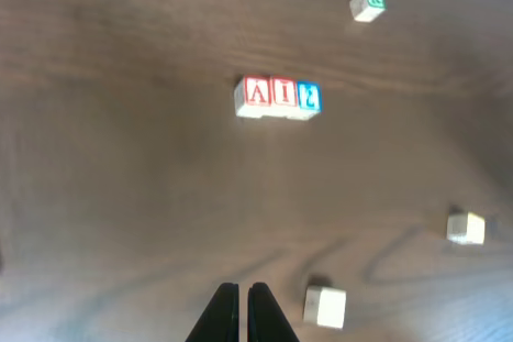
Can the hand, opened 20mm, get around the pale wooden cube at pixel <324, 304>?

no

